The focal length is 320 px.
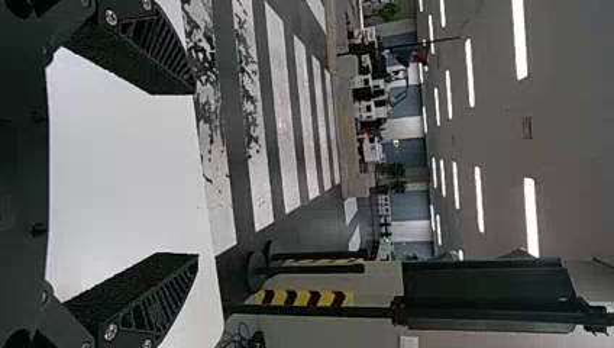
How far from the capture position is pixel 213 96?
216.9 cm

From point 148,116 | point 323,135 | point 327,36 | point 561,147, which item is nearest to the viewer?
point 148,116

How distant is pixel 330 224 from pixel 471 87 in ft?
11.97

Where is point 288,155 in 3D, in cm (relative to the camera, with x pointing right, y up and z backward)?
(-26.2, 19.0, -358.5)

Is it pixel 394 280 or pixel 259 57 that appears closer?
pixel 394 280

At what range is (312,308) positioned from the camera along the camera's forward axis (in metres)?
1.58

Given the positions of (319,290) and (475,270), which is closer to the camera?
(475,270)

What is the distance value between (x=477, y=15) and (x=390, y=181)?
9.35 m

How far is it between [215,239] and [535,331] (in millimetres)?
1793

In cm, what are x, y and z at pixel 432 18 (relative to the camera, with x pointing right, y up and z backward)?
(356.1, 457.5, -925.1)

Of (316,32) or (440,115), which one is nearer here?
(316,32)

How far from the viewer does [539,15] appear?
3.14m

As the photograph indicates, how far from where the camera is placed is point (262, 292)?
99.09 inches

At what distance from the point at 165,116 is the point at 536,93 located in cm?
388.6

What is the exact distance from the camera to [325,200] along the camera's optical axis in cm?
506.5

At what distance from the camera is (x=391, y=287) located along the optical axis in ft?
7.90

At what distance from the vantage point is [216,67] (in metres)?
2.24

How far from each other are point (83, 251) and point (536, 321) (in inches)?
61.99

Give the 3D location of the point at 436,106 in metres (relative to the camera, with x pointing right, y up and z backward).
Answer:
(4.067, 2.156, -10.238)

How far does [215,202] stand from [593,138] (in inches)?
114.59

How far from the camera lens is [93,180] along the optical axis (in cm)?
46.4

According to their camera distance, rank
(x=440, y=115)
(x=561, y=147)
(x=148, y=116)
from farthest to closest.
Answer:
1. (x=440, y=115)
2. (x=561, y=147)
3. (x=148, y=116)

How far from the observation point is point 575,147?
2.68 meters
